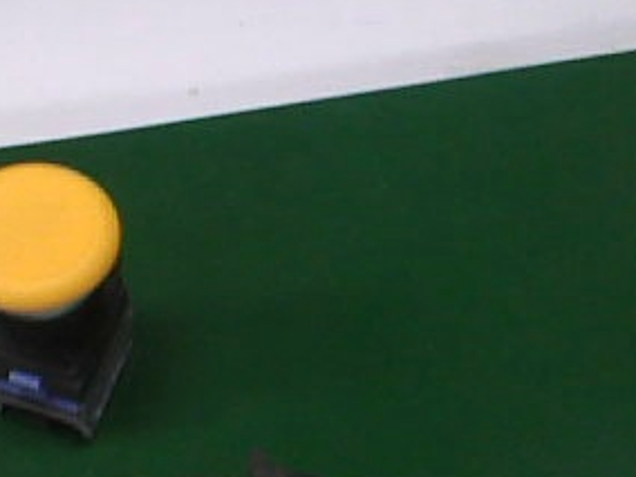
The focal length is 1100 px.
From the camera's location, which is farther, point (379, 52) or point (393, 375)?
point (379, 52)

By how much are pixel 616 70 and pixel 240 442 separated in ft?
0.595

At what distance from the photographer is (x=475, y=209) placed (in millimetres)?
339

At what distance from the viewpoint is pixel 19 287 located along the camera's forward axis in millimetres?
228

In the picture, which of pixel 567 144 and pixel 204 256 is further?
pixel 567 144

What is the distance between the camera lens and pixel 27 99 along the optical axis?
17.18 inches

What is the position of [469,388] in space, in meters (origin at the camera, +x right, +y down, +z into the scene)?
(0.042, 0.042, 0.305)

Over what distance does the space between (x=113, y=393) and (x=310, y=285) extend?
0.066 m

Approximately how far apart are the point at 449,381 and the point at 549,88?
0.375 ft

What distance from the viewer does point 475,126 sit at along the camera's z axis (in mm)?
357

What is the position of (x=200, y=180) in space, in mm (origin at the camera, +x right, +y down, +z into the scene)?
(-36, -18, 336)

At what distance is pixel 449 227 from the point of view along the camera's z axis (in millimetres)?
335

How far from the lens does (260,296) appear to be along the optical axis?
0.316m

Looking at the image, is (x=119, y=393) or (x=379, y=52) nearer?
(x=119, y=393)

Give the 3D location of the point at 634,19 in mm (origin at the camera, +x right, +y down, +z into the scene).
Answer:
(135, -93, 489)

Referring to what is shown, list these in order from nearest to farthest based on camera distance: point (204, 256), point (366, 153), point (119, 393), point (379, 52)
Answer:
1. point (119, 393)
2. point (204, 256)
3. point (366, 153)
4. point (379, 52)

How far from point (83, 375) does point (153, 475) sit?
0.036 metres

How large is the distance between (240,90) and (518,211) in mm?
152

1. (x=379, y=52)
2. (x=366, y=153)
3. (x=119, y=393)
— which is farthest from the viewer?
(x=379, y=52)

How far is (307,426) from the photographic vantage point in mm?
295

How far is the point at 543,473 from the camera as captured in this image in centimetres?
29.3

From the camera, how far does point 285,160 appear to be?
343mm

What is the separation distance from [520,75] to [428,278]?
0.283 ft
